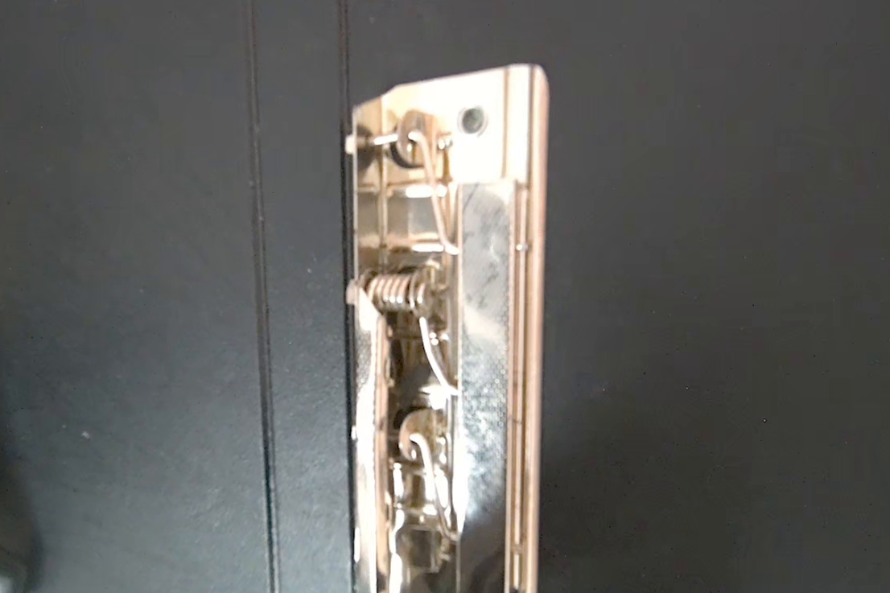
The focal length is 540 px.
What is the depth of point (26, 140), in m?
0.125
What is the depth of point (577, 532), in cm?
9.3
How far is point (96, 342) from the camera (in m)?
0.126
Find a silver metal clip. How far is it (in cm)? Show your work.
Location: (446, 146)
Endpoints: (353, 370), (540, 374)
Span in pixels = sqrt((540 - 353)**2 + (374 - 370)**2) = 187 px
Physical span ~ 3.2 cm
Depth = focal length * physical span / span in pixels = 540 * 3.2 / 187 = 9.2 cm
